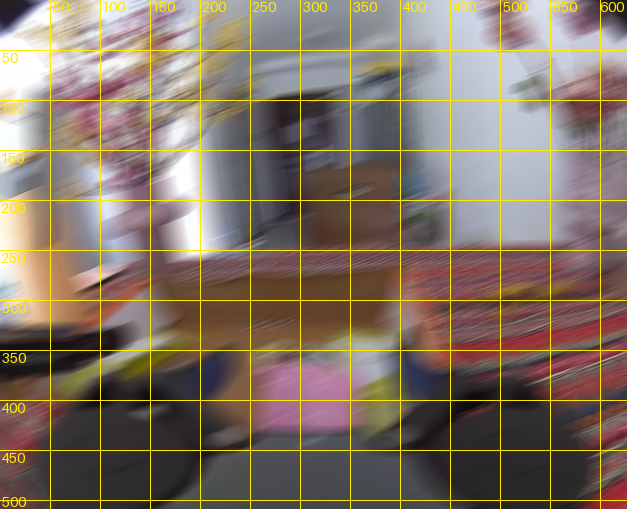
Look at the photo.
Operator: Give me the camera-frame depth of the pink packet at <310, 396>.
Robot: 17.0 centimetres.
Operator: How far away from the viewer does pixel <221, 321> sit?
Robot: 35.2 centimetres.
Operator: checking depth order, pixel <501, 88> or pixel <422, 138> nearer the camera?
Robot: Pixel <501, 88>.
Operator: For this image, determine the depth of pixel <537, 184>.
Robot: 70.6 centimetres.
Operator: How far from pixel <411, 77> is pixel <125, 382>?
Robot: 286.3 centimetres.
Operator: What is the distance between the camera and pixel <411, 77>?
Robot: 203.0 centimetres.
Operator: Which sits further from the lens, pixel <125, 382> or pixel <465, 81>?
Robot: Pixel <465, 81>.
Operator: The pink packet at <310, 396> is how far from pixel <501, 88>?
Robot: 124.9 centimetres.
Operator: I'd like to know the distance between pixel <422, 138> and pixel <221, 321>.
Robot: 243.7 centimetres.
